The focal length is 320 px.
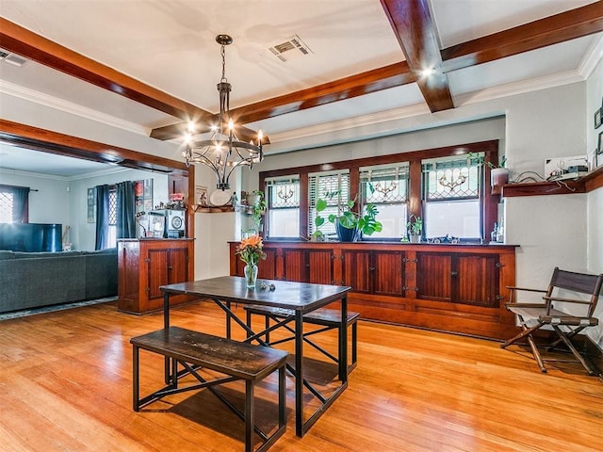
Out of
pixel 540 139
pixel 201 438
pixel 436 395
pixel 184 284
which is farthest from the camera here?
pixel 540 139

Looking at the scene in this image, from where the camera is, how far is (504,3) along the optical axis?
2.29 metres

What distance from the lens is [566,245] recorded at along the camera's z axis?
3314 mm

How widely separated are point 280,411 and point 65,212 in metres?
10.1

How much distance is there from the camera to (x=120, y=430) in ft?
6.23

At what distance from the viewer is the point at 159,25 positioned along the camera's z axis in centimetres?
252

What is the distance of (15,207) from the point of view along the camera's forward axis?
8258 mm

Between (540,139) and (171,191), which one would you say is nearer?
(540,139)

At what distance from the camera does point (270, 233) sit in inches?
241

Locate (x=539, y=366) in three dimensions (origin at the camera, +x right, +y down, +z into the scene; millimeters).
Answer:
(2081, 1232, 2766)

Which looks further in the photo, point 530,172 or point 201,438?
point 530,172

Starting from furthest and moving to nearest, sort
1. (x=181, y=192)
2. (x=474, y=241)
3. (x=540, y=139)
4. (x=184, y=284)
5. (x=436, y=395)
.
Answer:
1. (x=181, y=192)
2. (x=474, y=241)
3. (x=540, y=139)
4. (x=184, y=284)
5. (x=436, y=395)

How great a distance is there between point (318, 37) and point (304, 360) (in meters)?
2.87

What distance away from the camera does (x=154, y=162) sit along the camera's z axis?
5027 millimetres

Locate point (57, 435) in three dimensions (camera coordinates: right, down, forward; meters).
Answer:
(-1.43, 1.23, 1.86)

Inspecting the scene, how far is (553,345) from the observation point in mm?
3080

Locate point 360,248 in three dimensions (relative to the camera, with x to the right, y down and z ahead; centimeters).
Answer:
(81, 31, 438)

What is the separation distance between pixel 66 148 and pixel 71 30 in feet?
6.48

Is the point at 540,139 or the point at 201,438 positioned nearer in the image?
the point at 201,438

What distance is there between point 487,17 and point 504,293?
2720 mm

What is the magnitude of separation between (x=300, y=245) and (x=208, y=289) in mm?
2495

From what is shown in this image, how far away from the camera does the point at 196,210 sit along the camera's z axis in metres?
5.60

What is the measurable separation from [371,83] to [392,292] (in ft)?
8.37
